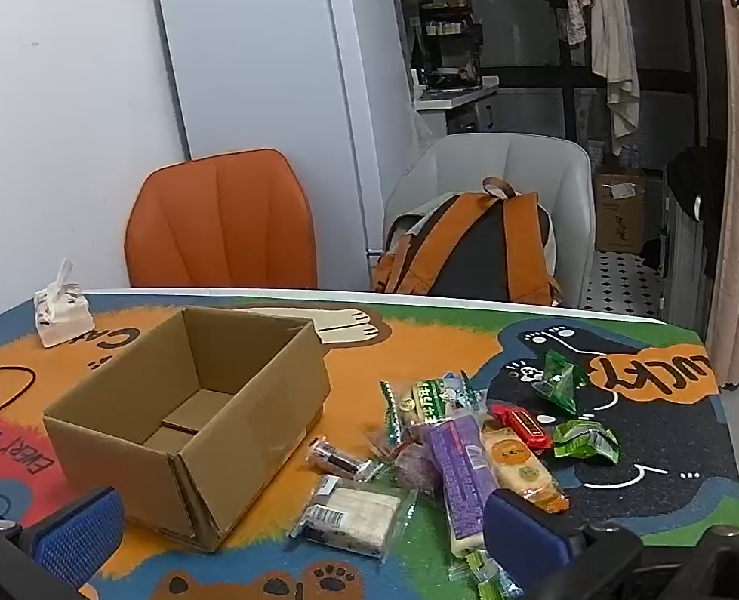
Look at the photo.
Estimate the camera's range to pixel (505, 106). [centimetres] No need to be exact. 324 centimetres
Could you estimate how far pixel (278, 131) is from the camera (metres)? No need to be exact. 1.39 metres
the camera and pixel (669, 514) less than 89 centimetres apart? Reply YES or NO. YES
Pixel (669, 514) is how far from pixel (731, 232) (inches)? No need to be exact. 58 inches
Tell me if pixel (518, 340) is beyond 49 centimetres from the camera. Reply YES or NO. YES
